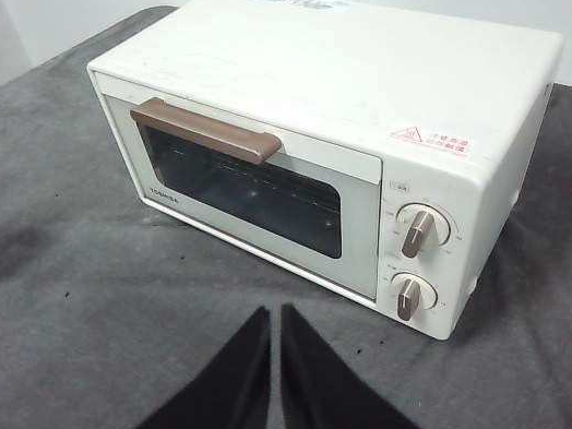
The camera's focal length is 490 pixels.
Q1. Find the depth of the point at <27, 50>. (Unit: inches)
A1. 59.1

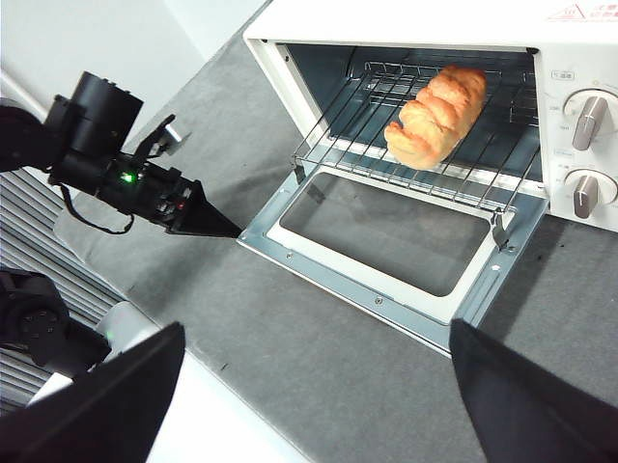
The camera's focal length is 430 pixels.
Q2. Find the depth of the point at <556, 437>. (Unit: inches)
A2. 3.0

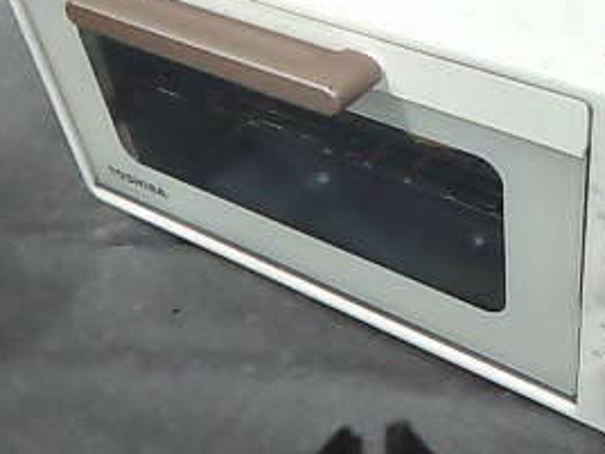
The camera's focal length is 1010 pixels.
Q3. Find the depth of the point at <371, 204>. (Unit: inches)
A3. 17.0

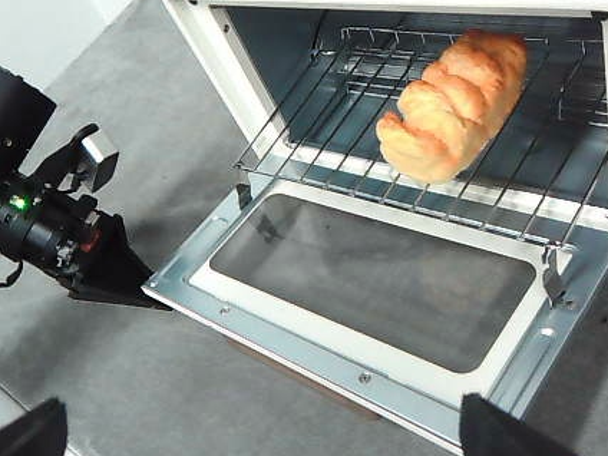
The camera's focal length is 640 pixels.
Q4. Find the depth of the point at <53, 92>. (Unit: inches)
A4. 35.0

